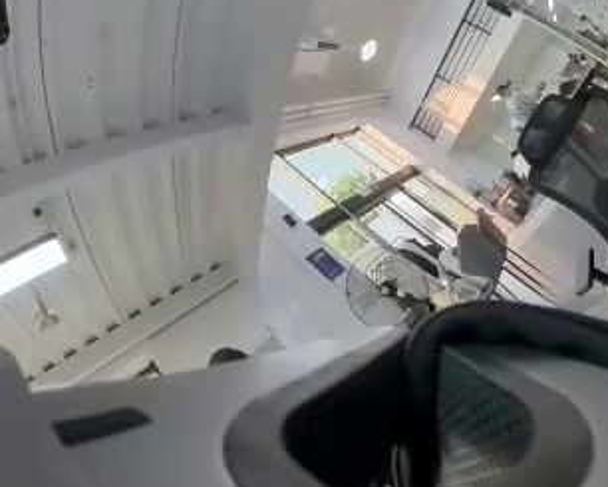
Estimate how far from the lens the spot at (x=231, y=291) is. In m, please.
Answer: 3.88 m
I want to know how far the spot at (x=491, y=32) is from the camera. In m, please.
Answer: 4.38 m
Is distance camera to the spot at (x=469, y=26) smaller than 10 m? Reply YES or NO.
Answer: YES
